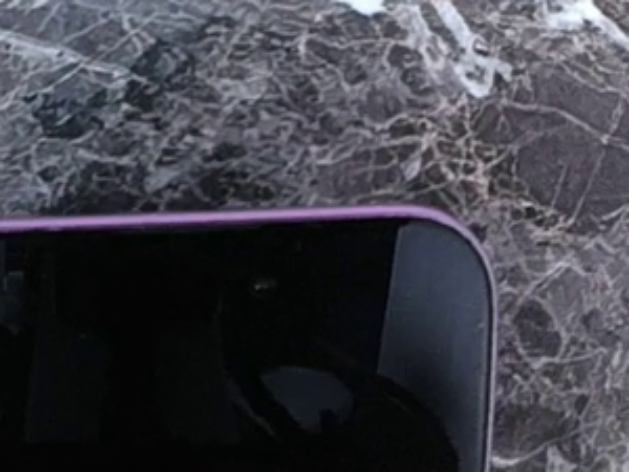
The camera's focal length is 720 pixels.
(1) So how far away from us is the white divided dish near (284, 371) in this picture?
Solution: Not visible.
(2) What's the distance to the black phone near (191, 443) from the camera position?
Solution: About 3.7 in.
